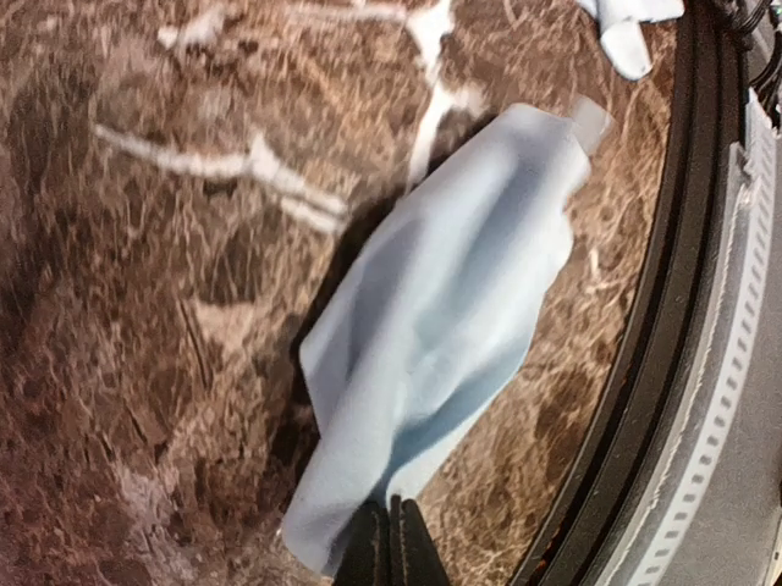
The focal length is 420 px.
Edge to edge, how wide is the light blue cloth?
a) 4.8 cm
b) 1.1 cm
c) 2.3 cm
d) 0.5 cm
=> a) 4.8 cm
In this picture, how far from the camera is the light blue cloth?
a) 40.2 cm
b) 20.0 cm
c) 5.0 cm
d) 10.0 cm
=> d) 10.0 cm
